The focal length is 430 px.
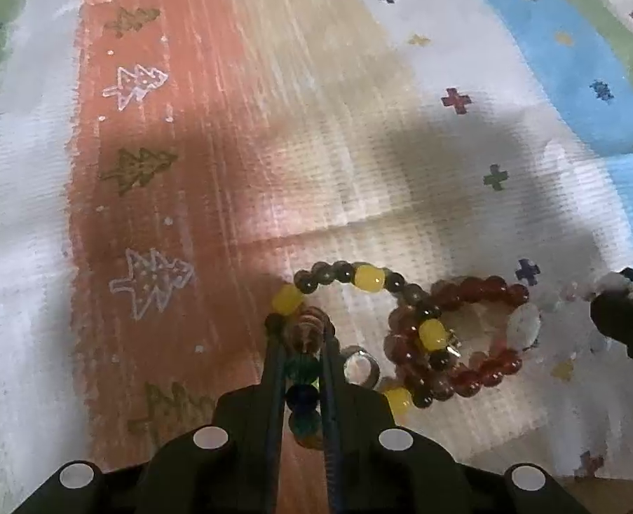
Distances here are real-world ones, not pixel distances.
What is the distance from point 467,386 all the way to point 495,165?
124 millimetres

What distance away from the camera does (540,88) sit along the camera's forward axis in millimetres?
257

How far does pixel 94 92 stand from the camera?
0.23 metres

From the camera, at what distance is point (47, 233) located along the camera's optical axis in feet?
0.63

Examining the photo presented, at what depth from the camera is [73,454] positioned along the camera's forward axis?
0.16 meters

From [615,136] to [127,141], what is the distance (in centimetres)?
32.3

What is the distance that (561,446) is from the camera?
0.18 m

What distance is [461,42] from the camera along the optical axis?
0.27 meters

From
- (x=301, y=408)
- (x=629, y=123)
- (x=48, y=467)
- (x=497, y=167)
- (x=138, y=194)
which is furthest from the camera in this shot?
(x=629, y=123)

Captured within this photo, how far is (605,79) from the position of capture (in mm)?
271

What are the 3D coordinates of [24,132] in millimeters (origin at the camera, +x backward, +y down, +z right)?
(-215, -77, -181)

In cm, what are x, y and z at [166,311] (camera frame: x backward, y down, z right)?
(-18.9, 2.5, -6.9)

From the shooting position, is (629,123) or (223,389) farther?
(629,123)

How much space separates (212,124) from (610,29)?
1.269ft

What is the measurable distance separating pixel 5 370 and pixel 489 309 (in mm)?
245

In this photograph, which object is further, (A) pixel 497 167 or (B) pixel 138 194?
(A) pixel 497 167

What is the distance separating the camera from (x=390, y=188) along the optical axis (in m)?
0.22

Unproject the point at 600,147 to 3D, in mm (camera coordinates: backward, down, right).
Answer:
(-242, -74, 195)

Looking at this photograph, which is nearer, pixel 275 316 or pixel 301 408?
pixel 301 408

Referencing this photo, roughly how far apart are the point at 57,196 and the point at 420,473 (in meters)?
0.22

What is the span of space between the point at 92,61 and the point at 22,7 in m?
0.13

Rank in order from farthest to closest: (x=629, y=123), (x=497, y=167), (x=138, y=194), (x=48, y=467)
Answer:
1. (x=629, y=123)
2. (x=497, y=167)
3. (x=138, y=194)
4. (x=48, y=467)

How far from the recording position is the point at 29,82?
0.23 meters
